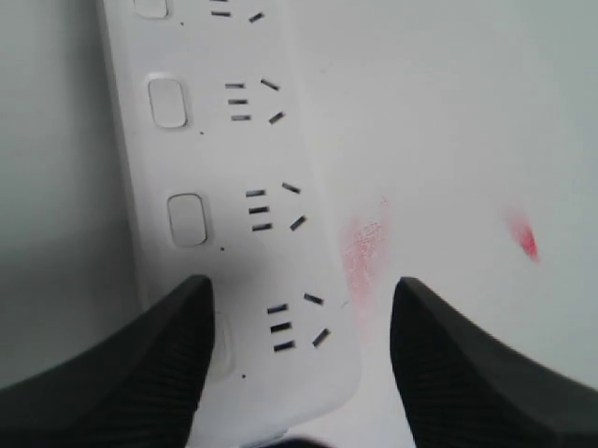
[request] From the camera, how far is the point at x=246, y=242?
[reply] 15.9 cm
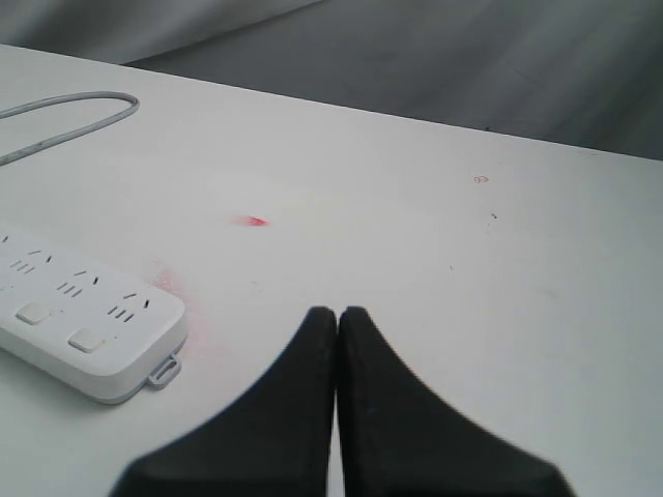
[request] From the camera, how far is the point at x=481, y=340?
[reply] 36.3 cm
